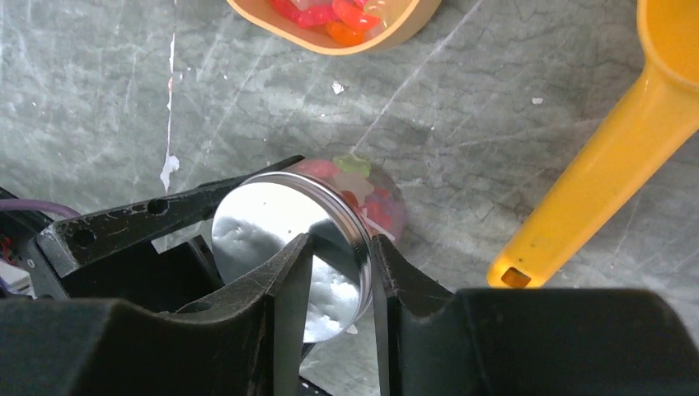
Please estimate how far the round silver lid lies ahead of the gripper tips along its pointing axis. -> 12 mm in the pointing direction.
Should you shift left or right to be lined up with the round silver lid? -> Left for the round silver lid.
